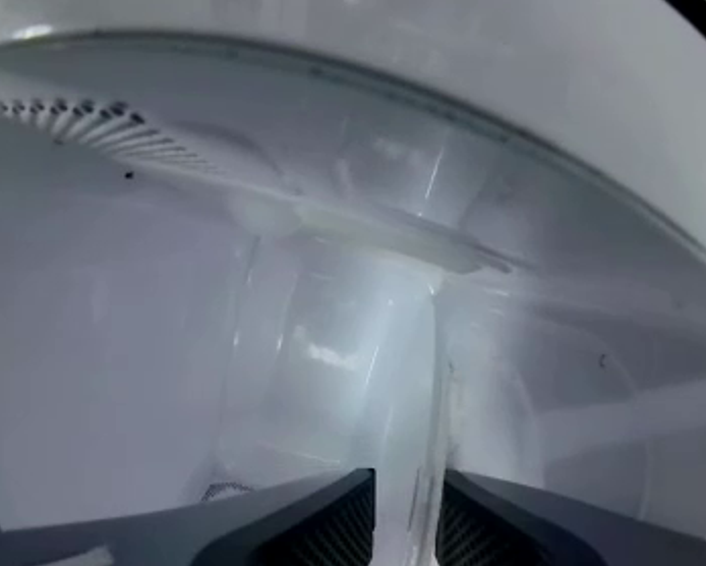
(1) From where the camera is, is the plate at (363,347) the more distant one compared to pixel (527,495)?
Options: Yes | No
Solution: Yes
